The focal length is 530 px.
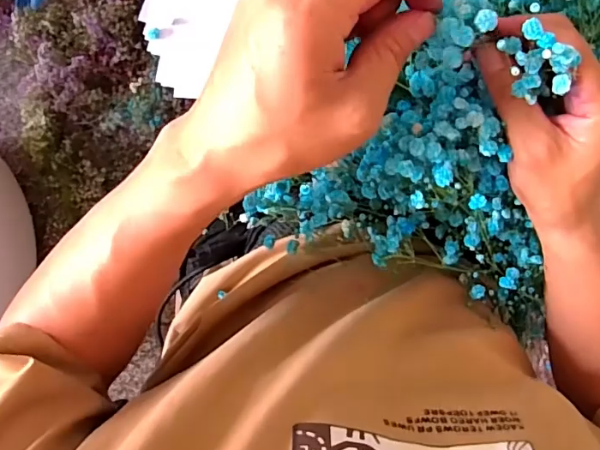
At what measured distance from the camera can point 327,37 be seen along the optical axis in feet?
0.618

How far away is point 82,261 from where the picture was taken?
26.9 centimetres

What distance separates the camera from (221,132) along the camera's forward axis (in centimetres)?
21.9

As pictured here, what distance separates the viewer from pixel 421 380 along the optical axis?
27.7 centimetres

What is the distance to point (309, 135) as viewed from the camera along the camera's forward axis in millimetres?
211

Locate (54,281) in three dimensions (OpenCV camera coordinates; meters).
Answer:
(-0.141, 0.033, 0.279)

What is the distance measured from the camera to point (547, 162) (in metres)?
0.251

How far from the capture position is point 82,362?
0.946ft

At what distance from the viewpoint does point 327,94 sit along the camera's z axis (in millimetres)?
200

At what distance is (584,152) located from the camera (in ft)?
0.803
